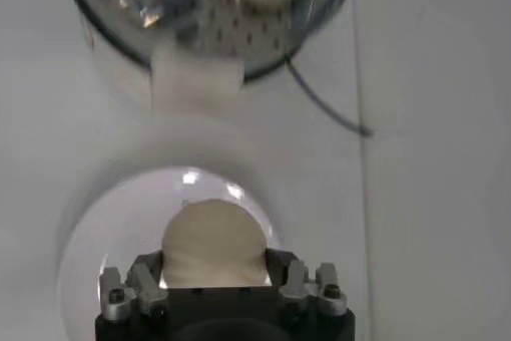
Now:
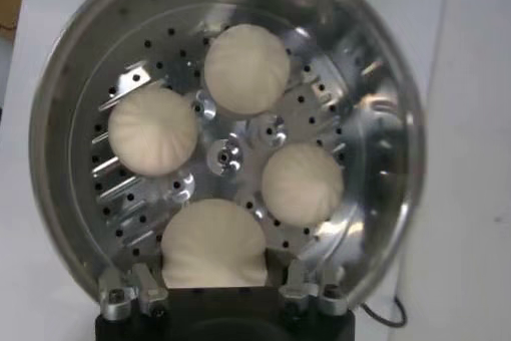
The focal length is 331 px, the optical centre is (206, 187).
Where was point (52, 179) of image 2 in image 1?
out of view
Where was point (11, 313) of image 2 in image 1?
[14, 183]
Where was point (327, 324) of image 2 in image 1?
on the gripper
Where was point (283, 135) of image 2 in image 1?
out of view
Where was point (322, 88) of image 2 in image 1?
out of view
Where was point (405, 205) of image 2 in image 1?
out of view
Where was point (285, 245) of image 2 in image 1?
[263, 32]
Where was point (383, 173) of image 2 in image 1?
out of view
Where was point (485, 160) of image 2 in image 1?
out of view
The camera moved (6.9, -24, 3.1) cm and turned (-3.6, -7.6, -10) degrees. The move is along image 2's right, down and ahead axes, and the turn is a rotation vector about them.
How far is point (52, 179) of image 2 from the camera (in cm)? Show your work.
In image 1: out of view, so can't triangulate
Depth ≈ 24.5 cm
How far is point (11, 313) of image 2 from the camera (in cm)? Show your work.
In image 1: (14, 183)
Lens distortion: small
With the camera's turn undone = (14, 183) rotated by (3.6, 7.6, 10) degrees = (73, 135)
Parallax in y = 135 - 313 = -178 px
Pixels from centre = 135 - 187 = -52 px
Depth = (focal length * move down - pixels from centre * move ahead) / parallax = (331 * (-24) - (-52) * 3.1) / (-178) = (-7944 - (-161.2)) / (-178) = -7782.8 / (-178) = 43.7 cm
